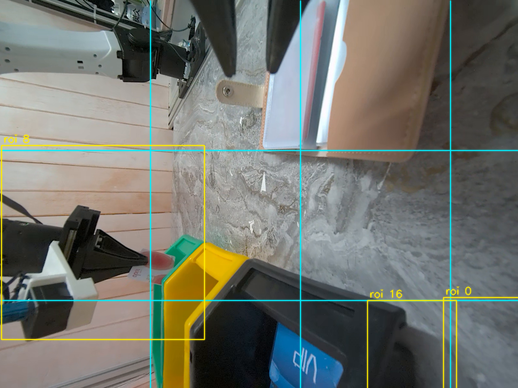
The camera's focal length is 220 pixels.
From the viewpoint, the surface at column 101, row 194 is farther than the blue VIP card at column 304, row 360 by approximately 51.7 centimeters.
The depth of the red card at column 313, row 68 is 14.7 centimeters.
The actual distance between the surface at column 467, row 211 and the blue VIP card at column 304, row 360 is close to 12.3 centimeters.
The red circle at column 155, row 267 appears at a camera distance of 32.1 centimeters.
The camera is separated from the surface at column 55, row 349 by 59.7 centimeters.
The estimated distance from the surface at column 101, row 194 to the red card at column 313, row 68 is 74.5 centimeters.
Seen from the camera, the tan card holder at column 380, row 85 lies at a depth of 10.2 centimeters.
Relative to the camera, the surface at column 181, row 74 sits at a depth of 48.8 centimeters.
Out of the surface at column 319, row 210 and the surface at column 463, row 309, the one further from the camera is the surface at column 319, row 210.
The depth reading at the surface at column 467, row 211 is 9.4 centimeters.
